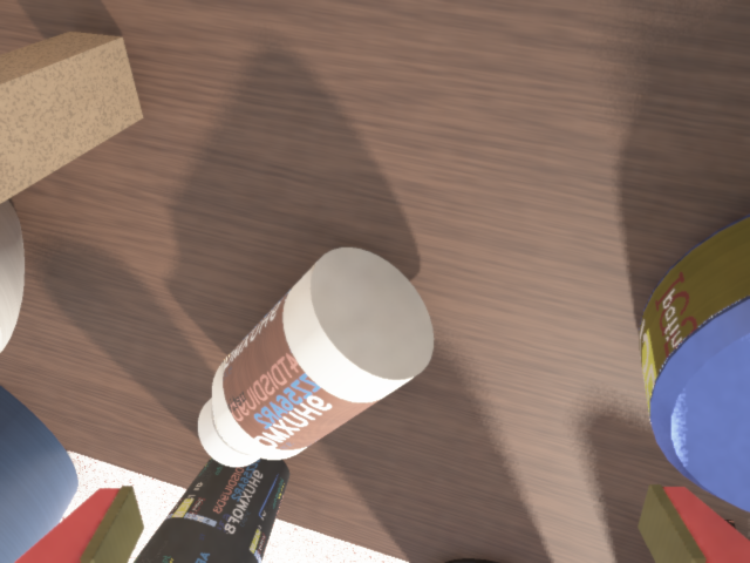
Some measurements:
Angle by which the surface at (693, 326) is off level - 88 degrees
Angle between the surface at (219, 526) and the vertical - 6 degrees
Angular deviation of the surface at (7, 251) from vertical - 33 degrees
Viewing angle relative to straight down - 41 degrees
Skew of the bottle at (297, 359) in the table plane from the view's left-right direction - 53 degrees
